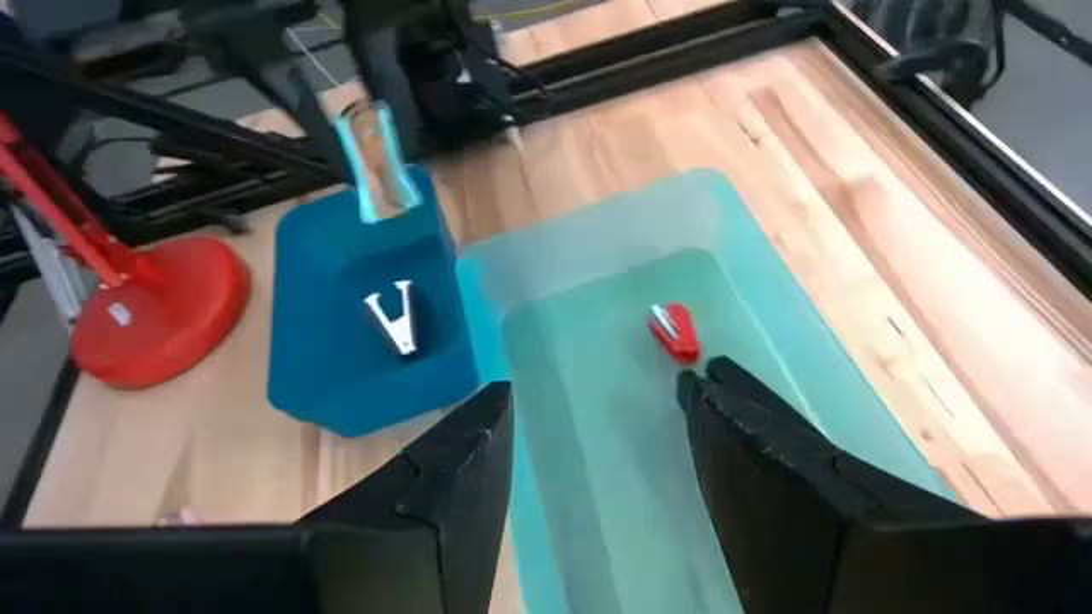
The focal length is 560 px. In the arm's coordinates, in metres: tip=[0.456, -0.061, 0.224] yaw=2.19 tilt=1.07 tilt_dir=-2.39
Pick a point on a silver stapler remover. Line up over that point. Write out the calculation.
Silver stapler remover: pixel (396, 326)
Spot straight below the gripper: below the picture
Gap right in the picture ≈ -0.178 m
Gap up in the picture ≈ 0.197 m
Picture right, in the arm's axes = (cos(yaw), sin(yaw)) = (cos(2.19), sin(2.19)) = (-0.580, 0.814)
Picture up, in the arm's axes = (-sin(yaw), cos(yaw)) = (-0.814, -0.580)
Move = gap right · picture right + gap up · picture up = -0.178 · (-0.580, 0.814) + 0.197 · (-0.814, -0.580) = (-0.057, -0.259) m
Target = tip + move = (0.456, -0.061) + (-0.057, -0.259) = (0.399, -0.320) m
Length of the move = √((-0.057)² + (-0.259)²) = 0.265 m
Lined up before the move (within 0.02 m)? 0.265 ≥ 0.02, so no
